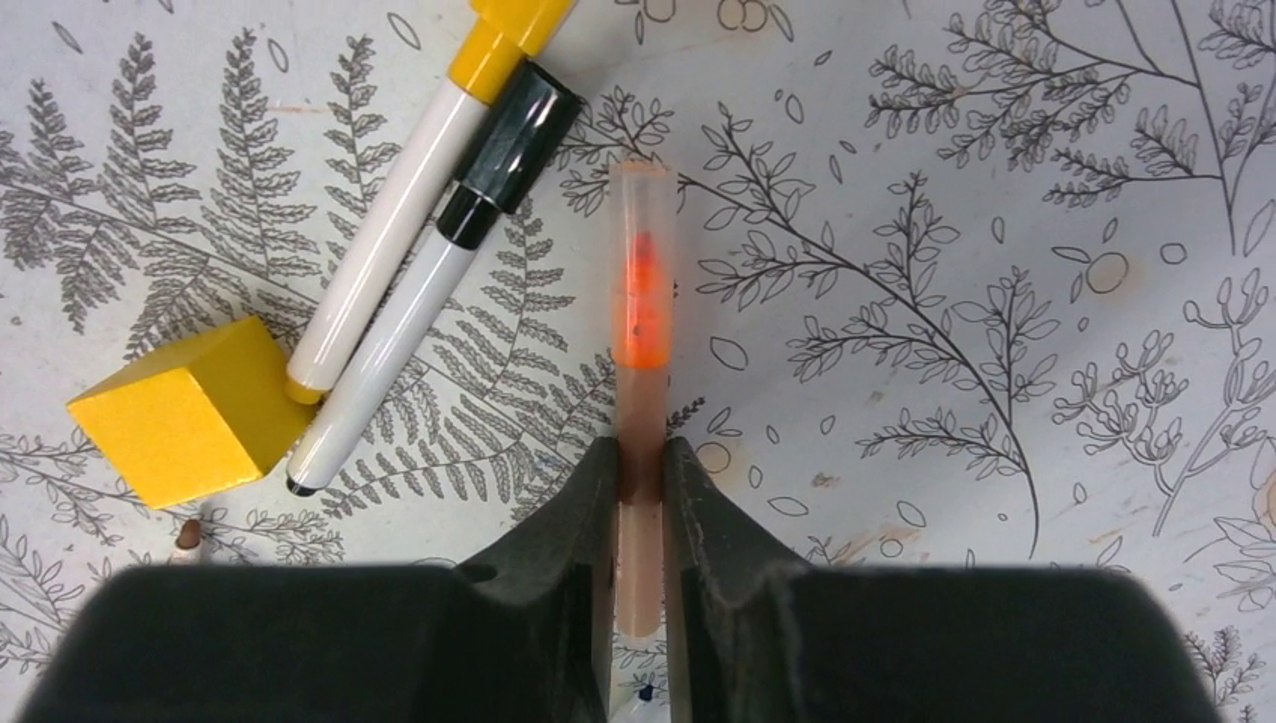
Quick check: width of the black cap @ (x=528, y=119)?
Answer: approx. 0.013 meters
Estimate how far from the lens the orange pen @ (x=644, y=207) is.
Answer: approx. 0.121 meters
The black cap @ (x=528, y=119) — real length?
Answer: approx. 0.033 meters
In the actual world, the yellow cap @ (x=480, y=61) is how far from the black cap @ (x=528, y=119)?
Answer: approx. 0.012 meters
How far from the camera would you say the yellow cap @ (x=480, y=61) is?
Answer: approx. 0.106 meters
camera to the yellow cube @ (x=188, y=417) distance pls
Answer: approx. 0.115 meters
